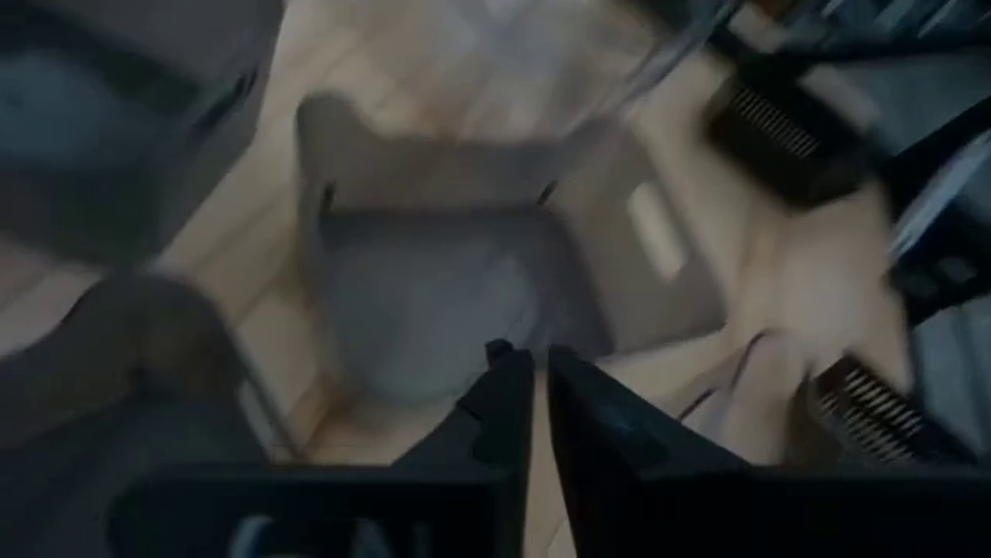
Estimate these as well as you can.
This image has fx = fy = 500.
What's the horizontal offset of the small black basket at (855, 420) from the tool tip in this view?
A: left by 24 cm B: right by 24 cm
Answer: B
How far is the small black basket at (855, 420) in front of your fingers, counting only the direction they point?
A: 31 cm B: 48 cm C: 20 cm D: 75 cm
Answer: C
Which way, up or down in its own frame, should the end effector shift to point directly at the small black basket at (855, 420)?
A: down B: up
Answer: A
